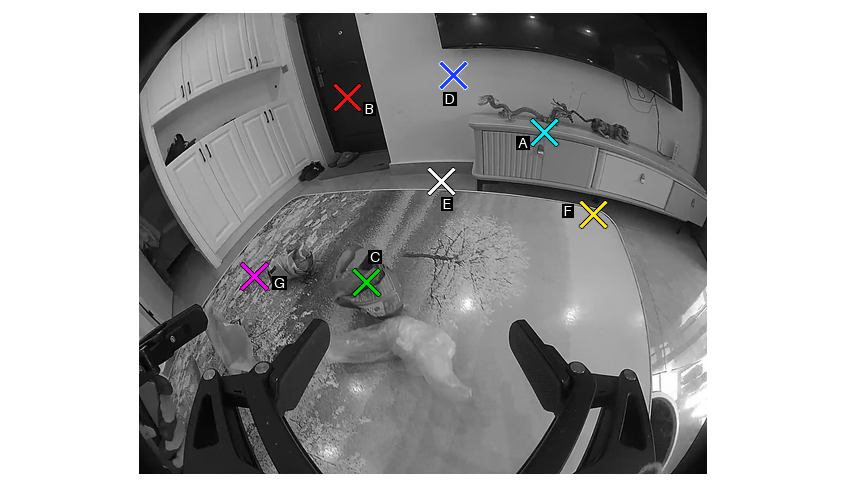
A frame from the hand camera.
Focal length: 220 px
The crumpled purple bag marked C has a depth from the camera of 14.0 centimeters.
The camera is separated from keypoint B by 161.9 centimeters.
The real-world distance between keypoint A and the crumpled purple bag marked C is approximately 100.9 centimeters.
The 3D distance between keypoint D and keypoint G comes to 127.2 centimeters.
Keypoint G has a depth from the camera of 25.3 centimeters.
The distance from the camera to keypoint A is 72.6 centimeters.
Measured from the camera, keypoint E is 130.1 centimeters away.
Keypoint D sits 86.2 centimeters from the camera.
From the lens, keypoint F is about 21.7 centimeters away.
